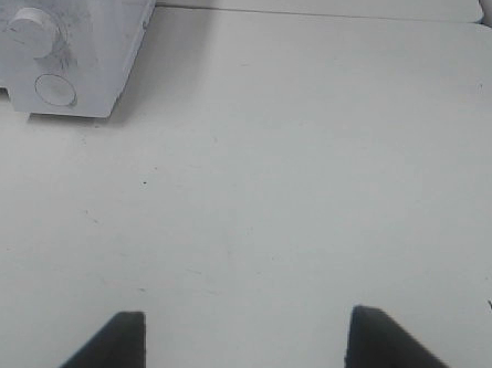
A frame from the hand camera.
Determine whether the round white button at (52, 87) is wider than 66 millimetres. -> Nope.
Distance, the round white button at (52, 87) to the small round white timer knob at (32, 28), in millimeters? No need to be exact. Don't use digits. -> Seventy-one millimetres.
